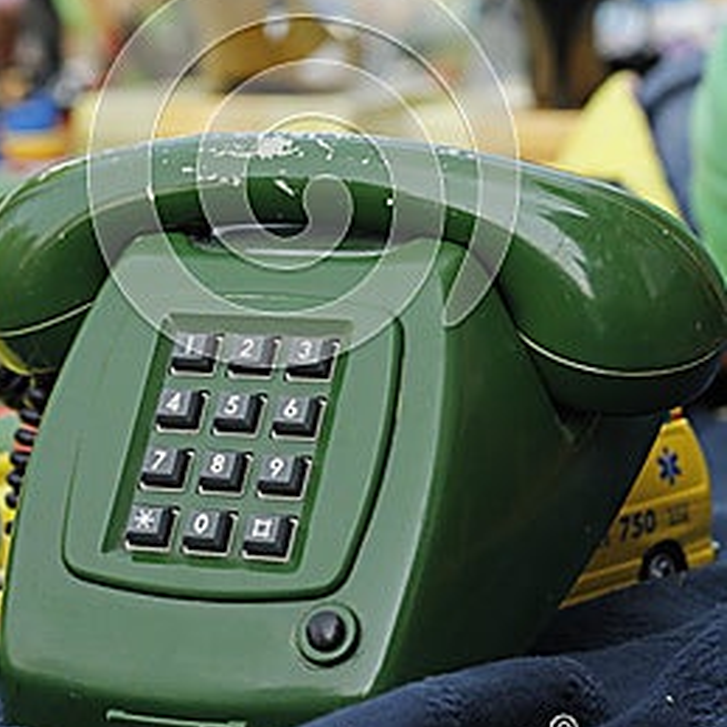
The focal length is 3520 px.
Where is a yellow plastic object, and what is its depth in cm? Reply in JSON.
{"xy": [658, 517], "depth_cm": 110.4}
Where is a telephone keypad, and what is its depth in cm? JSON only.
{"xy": [248, 450], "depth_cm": 99.0}
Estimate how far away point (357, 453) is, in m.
0.979
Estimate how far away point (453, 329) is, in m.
0.988
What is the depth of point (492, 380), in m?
0.987
